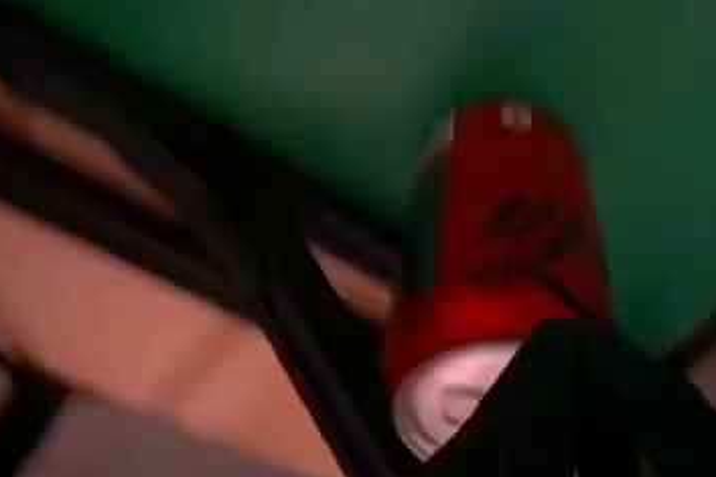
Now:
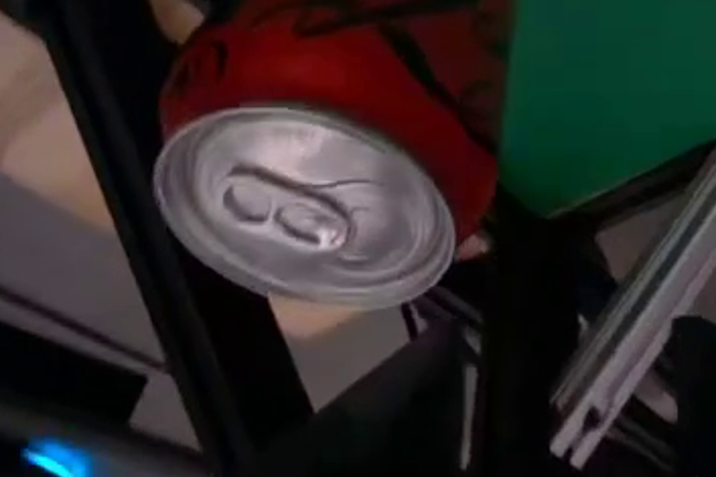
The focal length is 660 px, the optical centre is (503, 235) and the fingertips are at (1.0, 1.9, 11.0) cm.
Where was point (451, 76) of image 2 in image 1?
[586, 297]
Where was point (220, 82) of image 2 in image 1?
[430, 337]
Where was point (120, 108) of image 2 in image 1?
[322, 360]
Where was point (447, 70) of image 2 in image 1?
[582, 293]
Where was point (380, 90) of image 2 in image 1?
[535, 318]
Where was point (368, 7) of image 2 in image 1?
[519, 263]
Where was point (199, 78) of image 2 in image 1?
[414, 337]
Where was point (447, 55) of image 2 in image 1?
[571, 282]
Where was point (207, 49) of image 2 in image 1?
[417, 316]
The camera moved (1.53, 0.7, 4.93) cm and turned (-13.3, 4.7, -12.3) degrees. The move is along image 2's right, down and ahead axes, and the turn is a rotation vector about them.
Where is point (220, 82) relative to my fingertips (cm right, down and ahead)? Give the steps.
Match in image 1: (430, 337)
Lens distortion: small
Without the rotation = (430, 337) rotated by (13.3, -4.7, 12.3) degrees = (372, 160)
Shift in x = 372 − 220 = 152 px
Pixels from centre = 372 − 503 = -131 px
Depth = (focal length × move right − pixels from centre × move ahead) / shift = (660 × 1.53 − (-131) × 4.93) / 152 = (1009.8 − (-645.83)) / 152 = 1655.63 / 152 = 10.9 cm
Right of the camera = (x − centre x) × depth / focal length = (220 − 503) × 10.9 / 660 = -4.7 cm
Down from the camera = (y − centre y) × depth / focal length = (82 − 235) × 10.9 / 660 = -2.5 cm
From the fingertips = (right, down, depth) − fingertips = (-4.7, -2.5, 10.9) − (1.0, 1.9, 11.0) = (-5.7, -4.4, -0.1) cm
Between the fingers? no
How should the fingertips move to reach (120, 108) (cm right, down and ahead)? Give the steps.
Match in image 1: (322, 360)
Lens distortion: small
Without the rotation = (322, 360) rotated by (13.3, -4.7, 12.3) degrees = (258, 160)
Shift in x = 258 − 120 = 138 px
Pixels from centre = 258 − 503 = -245 px
Depth = (focal length × move right − pixels from centre × move ahead) / shift = (660 × 1.53 − (-245) × 4.93) / 138 = (1009.8 − (-1207.85)) / 138 = 2217.65 / 138 = 16.1 cm
Right of the camera ≈ -9.5 cm
Down from the camera ≈ -3.1 cm
From the fingertips = (right, down, depth) − fingertips = (-9.5, -3.1, 16.1) − (1.0, 1.9, 11.0) = (-10.5, -5.0, 5.1) cm
Between the fingers? no
